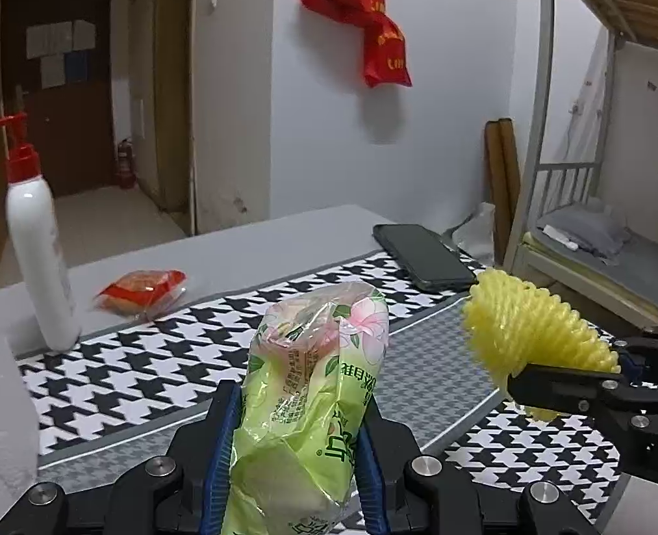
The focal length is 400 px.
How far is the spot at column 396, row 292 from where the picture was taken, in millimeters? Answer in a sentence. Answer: The camera is separated from the spot at column 396, row 292 by 413 millimeters.
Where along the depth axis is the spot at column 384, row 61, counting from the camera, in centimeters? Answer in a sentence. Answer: Looking through the camera, the spot at column 384, row 61 is about 135.9 centimeters away.
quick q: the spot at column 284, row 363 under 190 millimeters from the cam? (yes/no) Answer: yes
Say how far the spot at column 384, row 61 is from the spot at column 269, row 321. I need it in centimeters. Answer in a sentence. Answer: A straight line from the spot at column 384, row 61 to the spot at column 269, row 321 would be 149.2 centimeters long.
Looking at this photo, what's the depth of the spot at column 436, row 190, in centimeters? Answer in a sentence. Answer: The spot at column 436, row 190 lies at roughly 196.6 centimeters from the camera.
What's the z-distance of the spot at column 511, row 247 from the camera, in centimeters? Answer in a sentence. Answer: The range from the camera to the spot at column 511, row 247 is 136.6 centimeters.
